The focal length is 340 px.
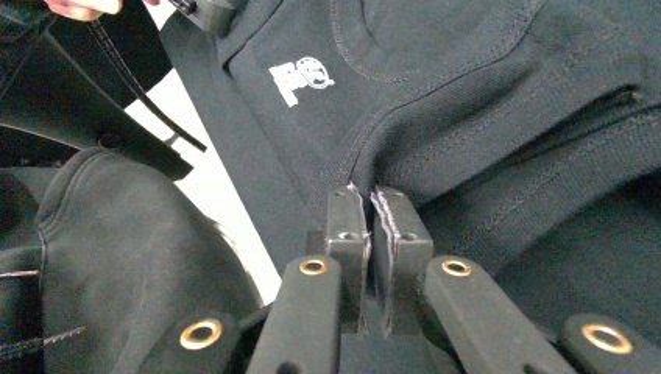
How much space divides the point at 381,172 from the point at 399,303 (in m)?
0.044

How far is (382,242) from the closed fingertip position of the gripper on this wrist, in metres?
0.028

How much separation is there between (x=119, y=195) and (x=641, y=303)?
33.5 centimetres

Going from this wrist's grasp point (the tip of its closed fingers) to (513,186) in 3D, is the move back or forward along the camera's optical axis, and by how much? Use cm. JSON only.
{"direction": "back", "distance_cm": 2.1}

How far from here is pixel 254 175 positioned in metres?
0.175

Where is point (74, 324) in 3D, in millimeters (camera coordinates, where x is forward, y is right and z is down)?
(243, -185, 100)

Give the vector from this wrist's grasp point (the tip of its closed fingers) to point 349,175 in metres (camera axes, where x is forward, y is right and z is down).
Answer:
(0.004, -0.002, -0.011)

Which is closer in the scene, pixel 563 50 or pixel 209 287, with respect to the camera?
pixel 563 50

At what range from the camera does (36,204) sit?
310 mm

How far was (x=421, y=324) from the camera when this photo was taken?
0.238ft

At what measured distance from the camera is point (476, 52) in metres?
0.100

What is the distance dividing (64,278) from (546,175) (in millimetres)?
331

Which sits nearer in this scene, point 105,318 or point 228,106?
point 228,106

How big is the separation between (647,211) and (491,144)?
50 mm

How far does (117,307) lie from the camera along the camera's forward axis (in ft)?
0.791

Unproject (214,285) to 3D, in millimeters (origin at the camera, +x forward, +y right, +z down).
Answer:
(226, -77, 66)

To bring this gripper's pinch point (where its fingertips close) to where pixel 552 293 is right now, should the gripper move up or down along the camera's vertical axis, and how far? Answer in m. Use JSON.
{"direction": "down", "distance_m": 0.020}

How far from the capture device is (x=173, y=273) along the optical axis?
0.770 feet

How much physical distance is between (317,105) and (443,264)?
0.108 metres

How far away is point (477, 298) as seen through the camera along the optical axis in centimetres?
6.1

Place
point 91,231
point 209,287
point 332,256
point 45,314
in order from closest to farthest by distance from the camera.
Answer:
point 332,256 < point 209,287 < point 45,314 < point 91,231

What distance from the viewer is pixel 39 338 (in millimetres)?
240

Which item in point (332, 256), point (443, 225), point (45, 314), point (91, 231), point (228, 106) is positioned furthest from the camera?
point (91, 231)

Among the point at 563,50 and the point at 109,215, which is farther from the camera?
the point at 109,215

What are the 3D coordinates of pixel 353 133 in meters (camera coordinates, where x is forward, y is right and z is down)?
(0.121, 0.008, -0.019)

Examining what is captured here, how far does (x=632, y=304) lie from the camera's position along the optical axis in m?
0.080
